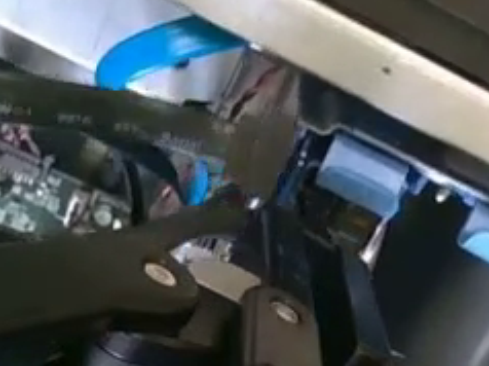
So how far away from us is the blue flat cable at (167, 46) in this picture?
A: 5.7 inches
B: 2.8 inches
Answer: A
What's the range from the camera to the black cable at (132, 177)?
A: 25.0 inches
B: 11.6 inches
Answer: B
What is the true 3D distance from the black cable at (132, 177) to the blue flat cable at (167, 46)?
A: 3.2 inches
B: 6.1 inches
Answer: B
